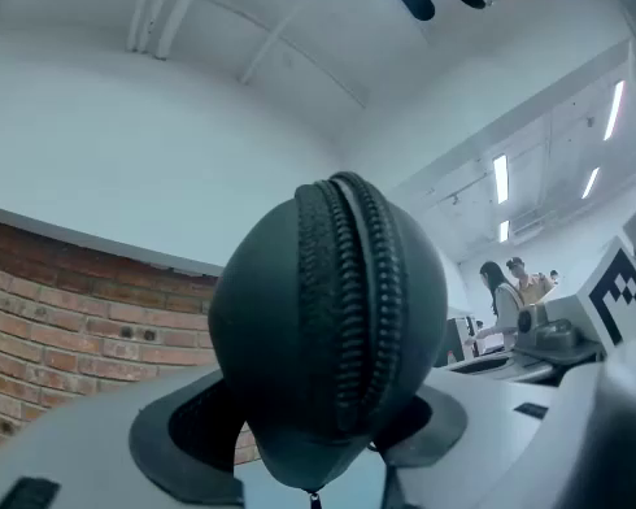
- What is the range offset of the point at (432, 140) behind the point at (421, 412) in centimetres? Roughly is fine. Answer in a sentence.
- It's 110 centimeters farther away.
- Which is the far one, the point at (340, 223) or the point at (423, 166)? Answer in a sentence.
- The point at (423, 166) lies farther out.
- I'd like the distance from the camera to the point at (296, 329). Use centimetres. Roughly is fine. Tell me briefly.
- Maybe 7 centimeters.
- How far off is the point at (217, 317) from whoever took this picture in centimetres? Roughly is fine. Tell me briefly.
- Close to 8 centimeters.
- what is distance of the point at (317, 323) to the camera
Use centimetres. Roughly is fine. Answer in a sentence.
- It's about 6 centimeters away.
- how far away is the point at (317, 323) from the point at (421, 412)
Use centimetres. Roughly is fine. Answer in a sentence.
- They're about 7 centimeters apart.
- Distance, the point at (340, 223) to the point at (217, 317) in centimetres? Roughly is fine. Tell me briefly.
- Close to 7 centimeters.
